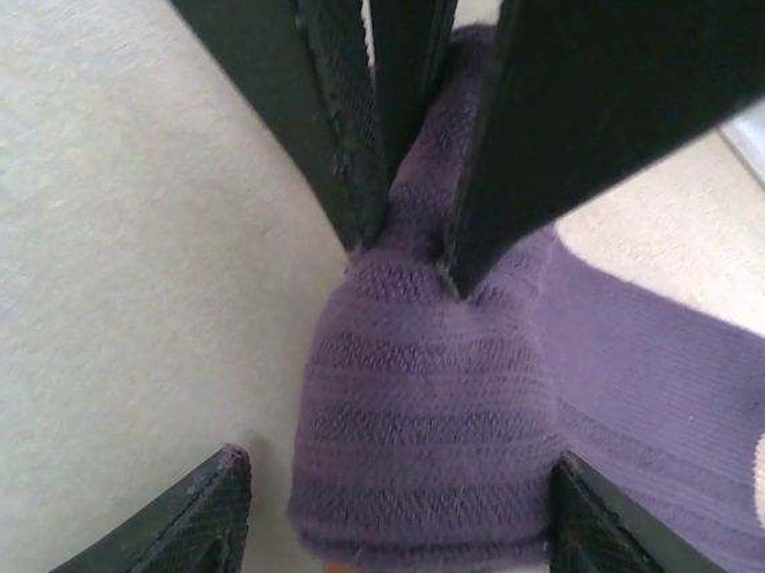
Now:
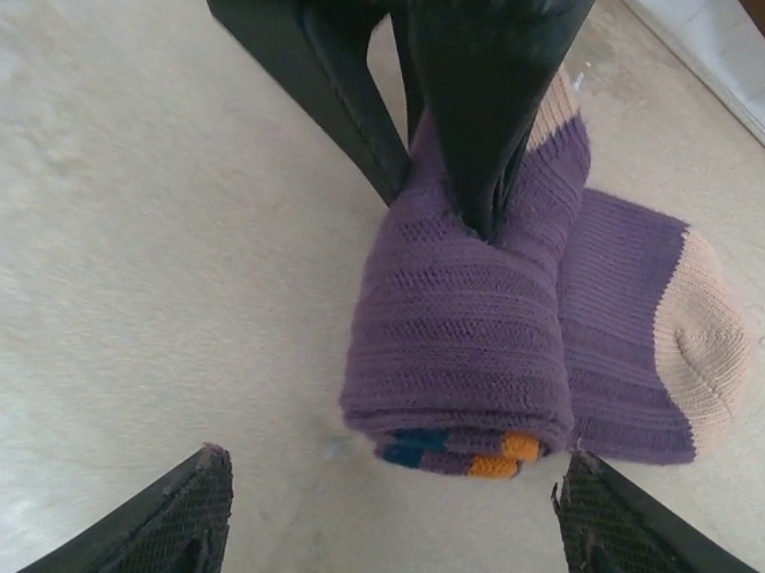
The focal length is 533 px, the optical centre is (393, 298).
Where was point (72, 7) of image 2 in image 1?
out of view
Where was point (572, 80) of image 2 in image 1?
hidden
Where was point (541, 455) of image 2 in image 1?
hidden
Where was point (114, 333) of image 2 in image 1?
[40, 417]
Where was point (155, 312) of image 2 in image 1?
[103, 381]
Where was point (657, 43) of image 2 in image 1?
hidden
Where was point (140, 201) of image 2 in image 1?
[78, 223]
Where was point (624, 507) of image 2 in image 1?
on the gripper
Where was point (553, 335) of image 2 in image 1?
moved
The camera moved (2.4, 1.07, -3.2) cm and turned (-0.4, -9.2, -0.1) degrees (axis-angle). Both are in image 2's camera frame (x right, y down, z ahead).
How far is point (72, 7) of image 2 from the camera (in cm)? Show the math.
In image 1: out of view, so can't triangulate
Depth by eye ≈ 14.7 cm
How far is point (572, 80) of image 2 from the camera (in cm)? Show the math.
In image 1: hidden, so can't triangulate
Depth by eye ≈ 20.2 cm
